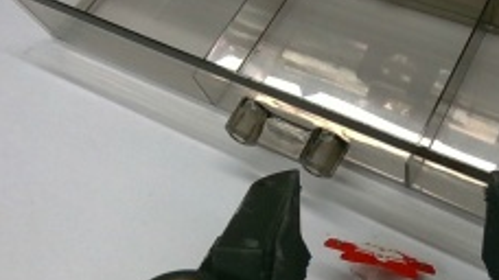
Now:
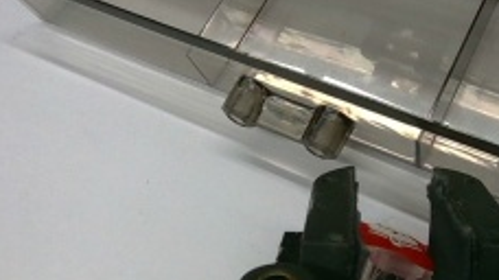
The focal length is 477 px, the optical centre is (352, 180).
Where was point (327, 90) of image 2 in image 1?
[324, 114]
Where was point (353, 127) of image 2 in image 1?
[347, 149]
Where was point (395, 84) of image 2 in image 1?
[388, 105]
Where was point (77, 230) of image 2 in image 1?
[81, 239]
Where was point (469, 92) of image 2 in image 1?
[458, 116]
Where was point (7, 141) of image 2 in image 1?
[16, 151]
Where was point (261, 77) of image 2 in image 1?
[262, 99]
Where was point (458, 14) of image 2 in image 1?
[448, 44]
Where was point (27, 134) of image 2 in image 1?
[35, 145]
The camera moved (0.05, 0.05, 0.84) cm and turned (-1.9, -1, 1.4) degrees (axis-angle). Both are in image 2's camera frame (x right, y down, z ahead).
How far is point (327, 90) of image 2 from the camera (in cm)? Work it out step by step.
Match in image 1: (324, 114)
Lens distortion: small
With the camera's turn undone = (324, 114) rotated by (1.9, 1, -1.4) degrees = (330, 98)
Parallax in y = 98 - 90 = 8 px, too small to triangulate
Estimated depth ≈ 11.2 cm
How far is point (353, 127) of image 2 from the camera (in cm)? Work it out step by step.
Match in image 1: (347, 149)
Lens distortion: small
With the camera's turn undone = (347, 149) rotated by (1.9, 1, -1.4) degrees = (354, 133)
Parallax in y = 133 - 127 = 6 px, too small to triangulate
Estimated depth ≈ 12.3 cm
